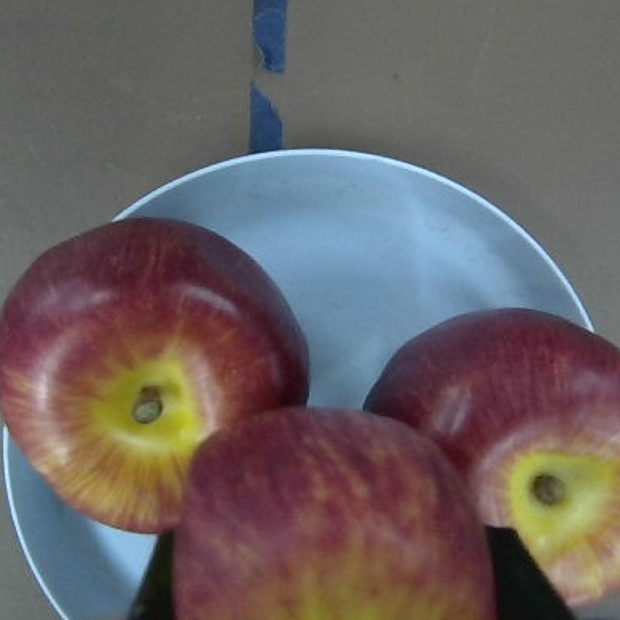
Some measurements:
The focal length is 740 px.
Up or down in my own frame, to aim at the apple at (144, 335)?

up

Tell me the along-axis distance from the gripper's tips to the apple at (144, 335). (in cm) Just the number.

0.8

Work out how far left or right the apple at (144, 335) is from the claw. (in cm) Just the number. Use signs: + is right.

-4.2

